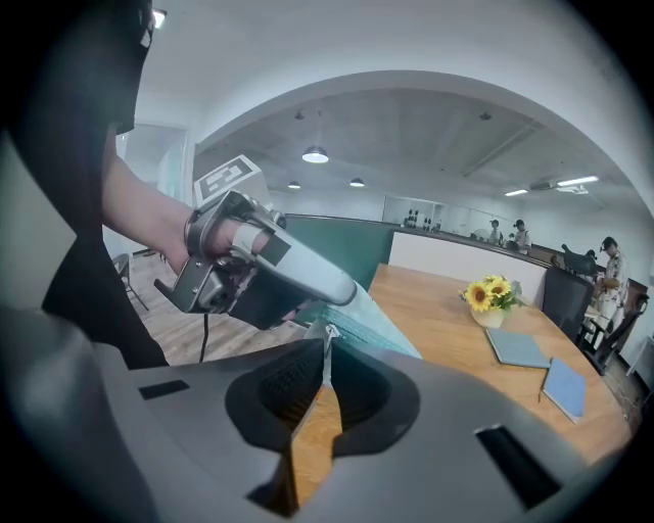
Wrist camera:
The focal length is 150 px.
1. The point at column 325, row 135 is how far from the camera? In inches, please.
125.7
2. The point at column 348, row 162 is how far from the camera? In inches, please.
170.4
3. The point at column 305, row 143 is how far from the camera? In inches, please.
138.6
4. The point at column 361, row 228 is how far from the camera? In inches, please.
36.3
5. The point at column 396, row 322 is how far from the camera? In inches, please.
16.1
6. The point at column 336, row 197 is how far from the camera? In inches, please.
198.7
